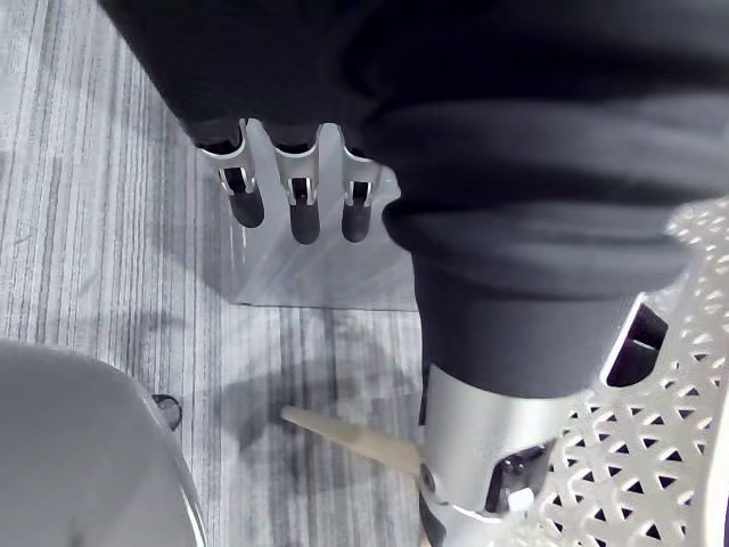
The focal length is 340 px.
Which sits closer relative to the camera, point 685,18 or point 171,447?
point 685,18

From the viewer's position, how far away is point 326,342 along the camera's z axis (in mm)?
628

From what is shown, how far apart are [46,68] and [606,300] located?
2.667ft

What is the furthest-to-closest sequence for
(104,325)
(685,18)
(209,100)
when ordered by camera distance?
(104,325)
(209,100)
(685,18)

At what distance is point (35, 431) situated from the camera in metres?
0.09

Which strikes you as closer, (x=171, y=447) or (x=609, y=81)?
(x=609, y=81)

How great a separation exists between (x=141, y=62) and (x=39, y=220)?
0.60m

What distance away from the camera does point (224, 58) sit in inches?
2.50

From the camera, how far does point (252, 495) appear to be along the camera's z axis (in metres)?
0.52

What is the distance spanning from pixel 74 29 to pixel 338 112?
0.81 m

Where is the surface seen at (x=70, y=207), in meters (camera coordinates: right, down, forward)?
(-0.448, -0.115, 0.511)

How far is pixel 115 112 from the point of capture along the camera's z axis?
1.860 ft

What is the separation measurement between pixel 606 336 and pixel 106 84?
782 mm

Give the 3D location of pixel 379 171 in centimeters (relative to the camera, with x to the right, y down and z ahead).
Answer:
(0.3, -4.8, 14.5)

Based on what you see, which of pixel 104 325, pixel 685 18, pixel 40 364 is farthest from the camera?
pixel 104 325

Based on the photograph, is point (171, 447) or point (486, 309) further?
point (171, 447)

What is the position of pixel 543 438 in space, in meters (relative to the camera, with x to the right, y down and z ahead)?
(0.029, 0.026, 0.058)

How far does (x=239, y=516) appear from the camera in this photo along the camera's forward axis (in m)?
0.51

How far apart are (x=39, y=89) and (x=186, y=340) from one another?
45.2 centimetres

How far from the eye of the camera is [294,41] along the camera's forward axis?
5.6 cm

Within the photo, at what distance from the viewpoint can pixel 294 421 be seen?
0.55 metres

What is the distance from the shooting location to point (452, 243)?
0.06 m

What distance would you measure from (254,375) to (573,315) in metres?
0.57
